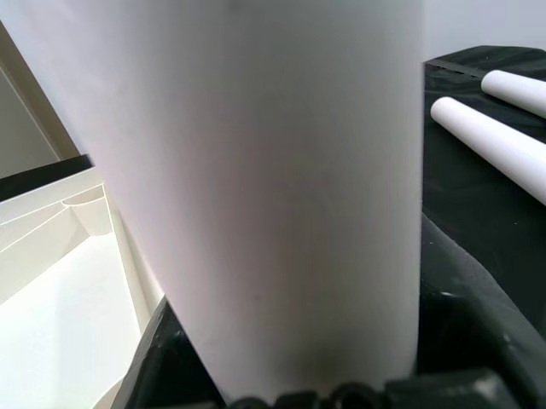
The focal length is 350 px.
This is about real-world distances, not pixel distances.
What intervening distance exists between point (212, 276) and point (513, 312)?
5.5cm

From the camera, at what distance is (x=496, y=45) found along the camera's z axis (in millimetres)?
508

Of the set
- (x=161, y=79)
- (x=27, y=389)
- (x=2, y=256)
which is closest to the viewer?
(x=161, y=79)

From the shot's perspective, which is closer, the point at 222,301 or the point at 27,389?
the point at 222,301

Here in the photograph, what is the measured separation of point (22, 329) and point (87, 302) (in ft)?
0.118

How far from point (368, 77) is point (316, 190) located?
0.67 inches

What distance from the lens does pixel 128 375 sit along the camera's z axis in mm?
63

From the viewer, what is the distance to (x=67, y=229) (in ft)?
0.886

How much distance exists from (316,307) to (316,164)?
2.6 cm

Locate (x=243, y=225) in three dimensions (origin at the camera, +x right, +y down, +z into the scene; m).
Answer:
(-0.004, 0.004, 0.052)

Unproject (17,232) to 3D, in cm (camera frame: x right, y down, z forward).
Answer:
(-20.0, 2.5, 26.8)

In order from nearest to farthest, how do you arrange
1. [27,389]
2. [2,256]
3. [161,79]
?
[161,79] < [27,389] < [2,256]

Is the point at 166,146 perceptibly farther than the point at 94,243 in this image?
No

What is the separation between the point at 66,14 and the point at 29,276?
0.258 meters

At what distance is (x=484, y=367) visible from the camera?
0.062 m

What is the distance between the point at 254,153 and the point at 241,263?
0.019 m

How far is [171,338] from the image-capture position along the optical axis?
0.212 ft

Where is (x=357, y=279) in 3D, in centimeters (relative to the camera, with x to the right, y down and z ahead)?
(1.5, 1.4, 5.9)

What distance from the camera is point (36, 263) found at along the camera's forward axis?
0.814 ft

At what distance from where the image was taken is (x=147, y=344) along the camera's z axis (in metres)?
0.065

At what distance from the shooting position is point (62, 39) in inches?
1.69

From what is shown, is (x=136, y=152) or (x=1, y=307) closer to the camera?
(x=136, y=152)

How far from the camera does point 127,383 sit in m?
0.062
